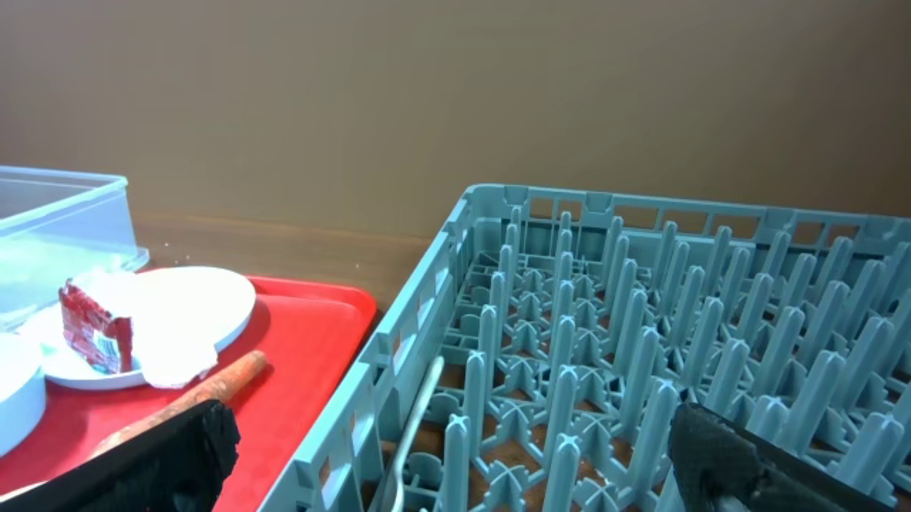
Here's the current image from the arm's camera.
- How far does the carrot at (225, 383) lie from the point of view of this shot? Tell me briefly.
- Looks like 34.5cm.
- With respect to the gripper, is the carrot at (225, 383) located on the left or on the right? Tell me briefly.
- Left!
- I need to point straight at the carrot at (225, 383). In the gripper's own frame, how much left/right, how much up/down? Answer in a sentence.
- The gripper should go 17.1cm left and 16.0cm down.
